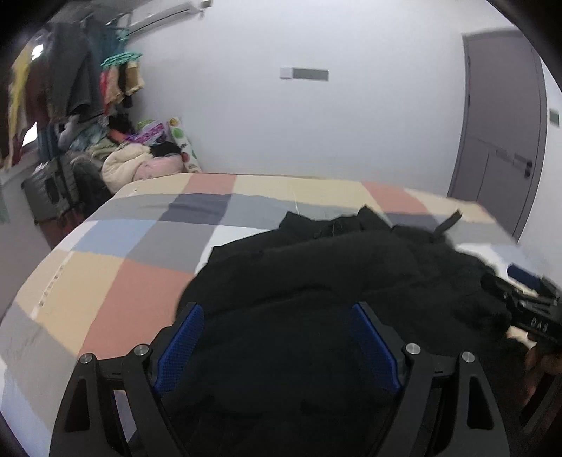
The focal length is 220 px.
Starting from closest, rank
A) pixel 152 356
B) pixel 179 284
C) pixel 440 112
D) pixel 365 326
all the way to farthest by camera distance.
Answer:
pixel 152 356, pixel 365 326, pixel 179 284, pixel 440 112

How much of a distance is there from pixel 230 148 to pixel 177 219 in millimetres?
1247

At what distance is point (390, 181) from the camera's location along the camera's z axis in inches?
60.96

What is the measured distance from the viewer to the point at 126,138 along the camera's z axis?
4.106 ft

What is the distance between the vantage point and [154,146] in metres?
1.363

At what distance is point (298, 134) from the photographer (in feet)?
4.736

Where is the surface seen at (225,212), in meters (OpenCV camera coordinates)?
(-0.139, -0.084, 0.549)

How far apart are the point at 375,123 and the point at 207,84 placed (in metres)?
1.301

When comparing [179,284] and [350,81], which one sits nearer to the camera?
[179,284]

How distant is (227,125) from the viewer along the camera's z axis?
1.441 m

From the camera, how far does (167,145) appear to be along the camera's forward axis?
1427 mm

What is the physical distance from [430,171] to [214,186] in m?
1.714

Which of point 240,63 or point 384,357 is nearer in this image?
point 384,357

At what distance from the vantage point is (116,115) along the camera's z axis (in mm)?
1201

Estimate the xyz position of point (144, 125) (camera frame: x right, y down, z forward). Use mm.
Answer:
(-1040, -927, 1241)

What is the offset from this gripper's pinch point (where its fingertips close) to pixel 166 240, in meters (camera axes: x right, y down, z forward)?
(-0.257, -0.044, 0.318)

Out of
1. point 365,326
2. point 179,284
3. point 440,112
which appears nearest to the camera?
point 365,326

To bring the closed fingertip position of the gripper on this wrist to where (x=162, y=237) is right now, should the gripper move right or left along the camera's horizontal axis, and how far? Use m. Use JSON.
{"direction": "left", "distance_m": 0.274}

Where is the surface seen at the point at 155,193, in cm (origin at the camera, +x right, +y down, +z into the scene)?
(-43.9, -18.3, 66.8)

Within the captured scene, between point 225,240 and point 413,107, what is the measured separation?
5.522 ft

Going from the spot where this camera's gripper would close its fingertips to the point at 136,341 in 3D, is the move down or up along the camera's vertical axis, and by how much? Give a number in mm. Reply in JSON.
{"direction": "down", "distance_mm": 108}

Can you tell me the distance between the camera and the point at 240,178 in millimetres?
750

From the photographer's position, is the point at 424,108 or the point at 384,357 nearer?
the point at 384,357

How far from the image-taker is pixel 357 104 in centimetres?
123.8

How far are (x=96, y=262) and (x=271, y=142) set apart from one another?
1443 millimetres

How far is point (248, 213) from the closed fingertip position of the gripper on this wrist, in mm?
439

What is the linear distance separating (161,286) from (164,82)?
1803 mm
